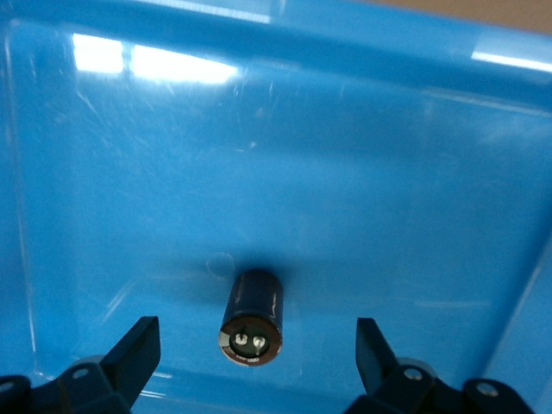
Say the depth of the capacitor at (252, 318).
15.2 cm
distance camera the surface at (89, 163)
17.0 cm
what depth is the surface at (181, 274) at
19.0 cm
How far from the camera would you say the surface at (9, 272) is?
18.5 cm
